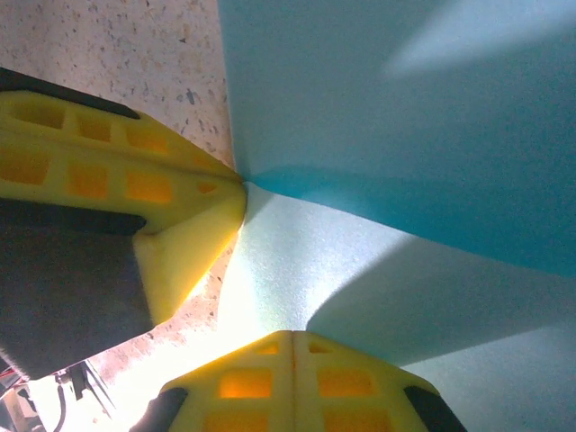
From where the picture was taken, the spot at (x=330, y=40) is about 2.9 inches away.
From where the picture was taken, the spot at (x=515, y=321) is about 2.5 inches away.
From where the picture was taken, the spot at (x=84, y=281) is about 2.7 inches away.
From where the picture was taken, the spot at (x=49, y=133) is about 3.0 inches away.
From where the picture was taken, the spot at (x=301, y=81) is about 3.2 inches away.
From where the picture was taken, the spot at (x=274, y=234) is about 4.0 inches away.
